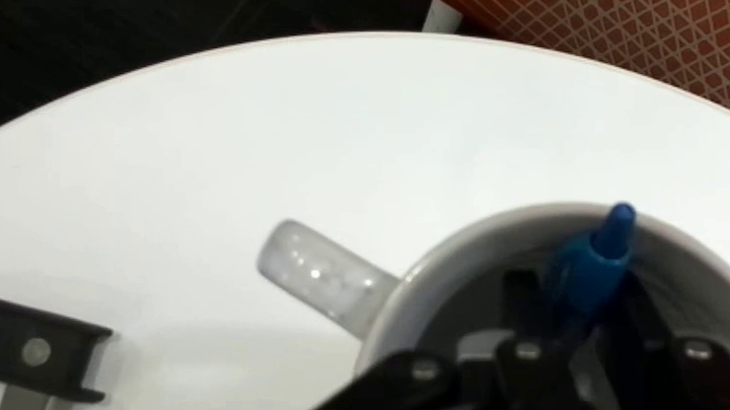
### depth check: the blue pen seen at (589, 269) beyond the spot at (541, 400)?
Yes.

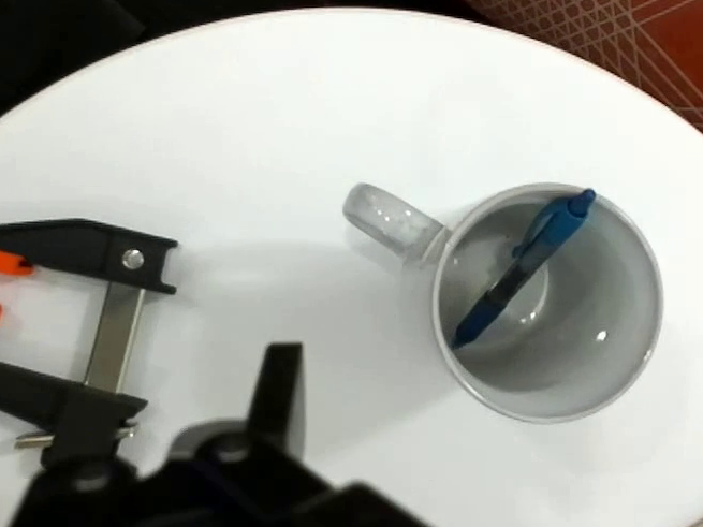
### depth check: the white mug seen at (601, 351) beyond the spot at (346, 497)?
Yes.

